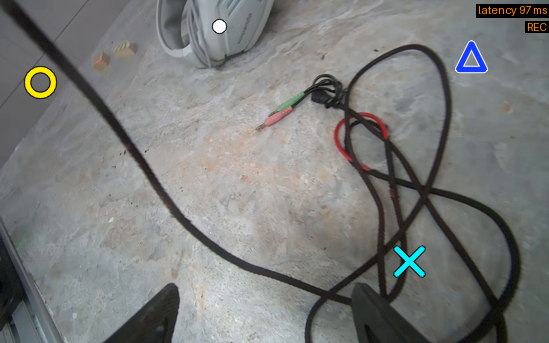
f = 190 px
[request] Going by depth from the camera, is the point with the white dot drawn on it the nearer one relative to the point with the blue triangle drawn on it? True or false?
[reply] false
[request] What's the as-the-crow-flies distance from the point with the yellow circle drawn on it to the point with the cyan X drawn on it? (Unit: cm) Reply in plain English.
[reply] Going straight from the point with the yellow circle drawn on it to the point with the cyan X drawn on it covers 80.4 cm.
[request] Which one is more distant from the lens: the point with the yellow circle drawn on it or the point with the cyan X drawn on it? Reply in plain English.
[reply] Of the point with the yellow circle drawn on it and the point with the cyan X drawn on it, the one with the larger depth is the point with the yellow circle drawn on it.
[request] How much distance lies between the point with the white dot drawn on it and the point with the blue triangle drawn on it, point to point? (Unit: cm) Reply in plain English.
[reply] Measured in 3D, the distance from the point with the white dot drawn on it to the point with the blue triangle drawn on it is 26.7 cm.
